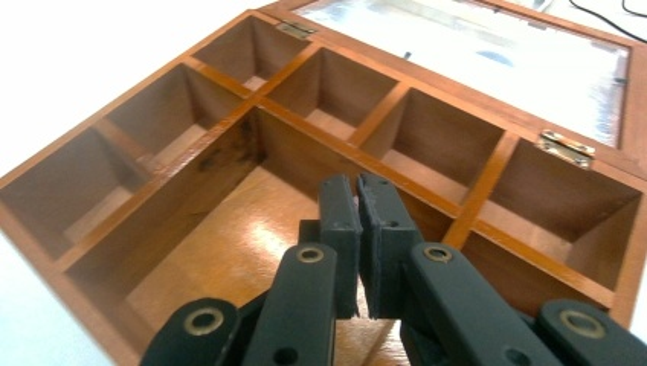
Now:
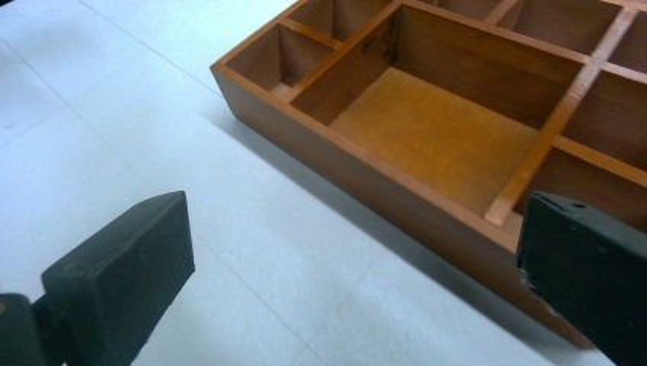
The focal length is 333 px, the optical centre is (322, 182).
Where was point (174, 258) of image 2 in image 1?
on the gripper
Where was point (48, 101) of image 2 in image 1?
out of view
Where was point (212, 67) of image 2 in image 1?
out of view
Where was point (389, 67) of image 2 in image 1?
[257, 168]
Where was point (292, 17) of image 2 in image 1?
[111, 117]
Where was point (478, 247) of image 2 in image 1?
out of view
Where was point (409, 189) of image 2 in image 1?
out of view
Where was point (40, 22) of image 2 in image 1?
out of view
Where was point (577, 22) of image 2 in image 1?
[463, 134]
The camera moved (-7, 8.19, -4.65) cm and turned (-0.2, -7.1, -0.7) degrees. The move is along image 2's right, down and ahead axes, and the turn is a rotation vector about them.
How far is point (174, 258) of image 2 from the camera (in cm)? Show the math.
In image 1: it moves with the camera, so can't triangulate
Depth ≈ 8.0 cm
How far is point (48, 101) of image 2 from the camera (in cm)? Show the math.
In image 1: out of view, so can't triangulate
Depth ≈ 30.5 cm
